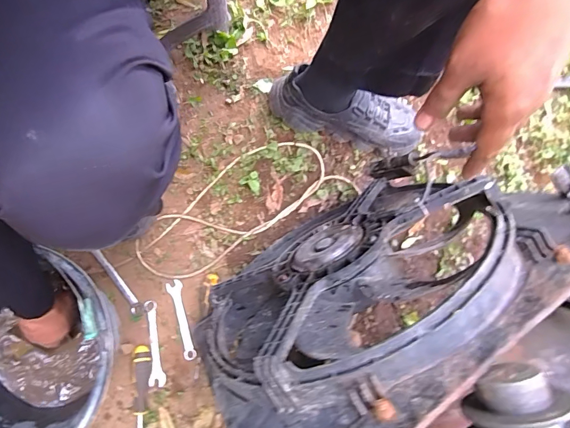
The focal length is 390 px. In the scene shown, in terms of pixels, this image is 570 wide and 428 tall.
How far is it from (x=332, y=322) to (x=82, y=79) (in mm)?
349

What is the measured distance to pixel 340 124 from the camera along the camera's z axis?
2.389ft

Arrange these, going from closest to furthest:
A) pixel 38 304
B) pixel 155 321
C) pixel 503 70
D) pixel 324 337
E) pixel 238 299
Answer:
1. pixel 503 70
2. pixel 324 337
3. pixel 38 304
4. pixel 238 299
5. pixel 155 321

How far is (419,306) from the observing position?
0.746 m

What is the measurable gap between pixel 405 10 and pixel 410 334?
33.7cm

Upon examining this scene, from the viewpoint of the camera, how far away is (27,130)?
0.629 ft

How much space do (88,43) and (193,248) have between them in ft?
1.744

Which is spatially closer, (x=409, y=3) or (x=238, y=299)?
(x=409, y=3)

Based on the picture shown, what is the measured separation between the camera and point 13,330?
59.5 centimetres

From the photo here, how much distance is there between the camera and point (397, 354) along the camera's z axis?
1.082ft

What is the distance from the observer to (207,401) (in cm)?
66.3

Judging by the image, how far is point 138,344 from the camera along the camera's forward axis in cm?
66.7

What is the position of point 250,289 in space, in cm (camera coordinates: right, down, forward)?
(-5.8, 12.1, 62.2)

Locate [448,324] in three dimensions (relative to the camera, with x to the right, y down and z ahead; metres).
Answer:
(0.132, 0.090, 0.335)

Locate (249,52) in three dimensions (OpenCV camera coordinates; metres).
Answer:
(-0.075, -0.330, 0.780)

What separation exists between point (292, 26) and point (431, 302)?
0.610 meters

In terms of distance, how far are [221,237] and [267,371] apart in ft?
1.269

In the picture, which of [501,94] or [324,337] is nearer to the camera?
[501,94]

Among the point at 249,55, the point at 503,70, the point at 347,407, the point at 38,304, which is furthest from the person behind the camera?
the point at 249,55

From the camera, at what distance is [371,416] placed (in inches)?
12.54

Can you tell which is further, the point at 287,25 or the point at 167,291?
the point at 287,25

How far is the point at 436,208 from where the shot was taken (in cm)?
48.1

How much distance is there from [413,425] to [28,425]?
544 millimetres
